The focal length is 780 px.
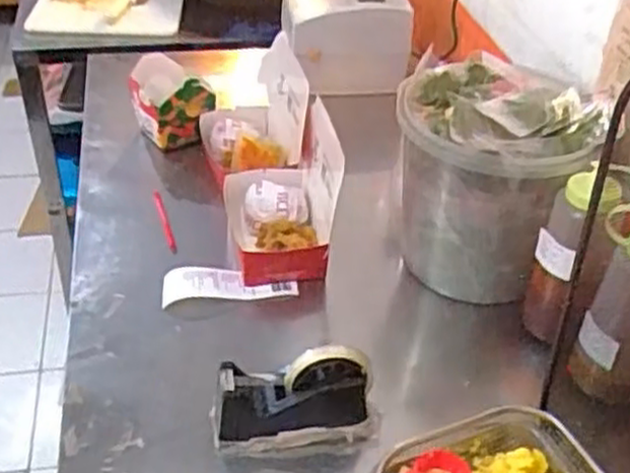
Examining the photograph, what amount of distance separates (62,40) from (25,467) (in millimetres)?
942

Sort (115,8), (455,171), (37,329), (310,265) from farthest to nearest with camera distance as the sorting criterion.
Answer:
(37,329), (115,8), (310,265), (455,171)

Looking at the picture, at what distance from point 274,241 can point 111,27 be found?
2.474 ft

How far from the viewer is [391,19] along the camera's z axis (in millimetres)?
1349

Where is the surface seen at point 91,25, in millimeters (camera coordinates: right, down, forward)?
(-447, -422, 1584)

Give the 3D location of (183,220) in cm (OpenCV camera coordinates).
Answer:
(-18.6, -2.2, 110.8)

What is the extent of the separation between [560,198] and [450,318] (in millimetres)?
236

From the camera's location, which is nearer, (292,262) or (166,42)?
(292,262)

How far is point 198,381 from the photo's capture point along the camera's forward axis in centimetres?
87.8

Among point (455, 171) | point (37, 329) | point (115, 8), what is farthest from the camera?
point (37, 329)

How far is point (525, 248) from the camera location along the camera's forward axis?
903 millimetres

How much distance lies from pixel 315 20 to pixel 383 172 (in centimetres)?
29.6

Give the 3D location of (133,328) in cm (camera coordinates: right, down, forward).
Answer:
(-21.5, 10.9, 93.4)

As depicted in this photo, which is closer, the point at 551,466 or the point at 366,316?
the point at 551,466

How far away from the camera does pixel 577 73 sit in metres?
1.01

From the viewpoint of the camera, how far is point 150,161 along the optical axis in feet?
4.01

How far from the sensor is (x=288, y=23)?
1.44 m

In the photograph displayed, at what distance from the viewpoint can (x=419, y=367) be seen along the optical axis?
1066mm

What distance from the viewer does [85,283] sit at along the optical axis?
3.245 feet

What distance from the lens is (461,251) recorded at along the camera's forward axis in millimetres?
951

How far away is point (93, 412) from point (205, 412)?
119 millimetres

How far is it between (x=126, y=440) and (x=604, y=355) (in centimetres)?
50.9

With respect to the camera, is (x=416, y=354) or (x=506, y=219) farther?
(x=416, y=354)
